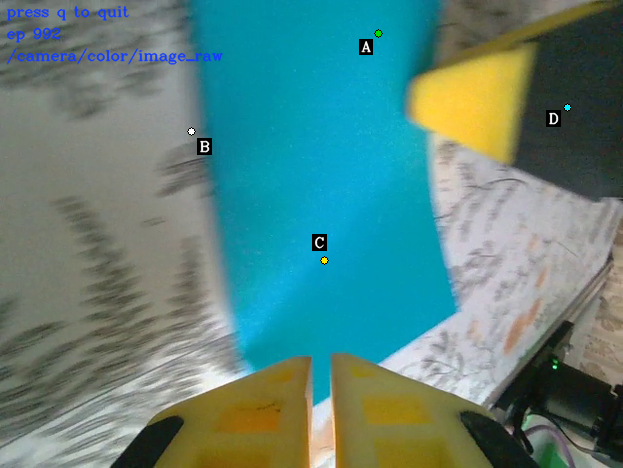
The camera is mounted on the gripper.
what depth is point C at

13.1 cm

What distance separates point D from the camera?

10.9 cm

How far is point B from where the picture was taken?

8.6 cm

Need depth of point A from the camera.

11.7 cm

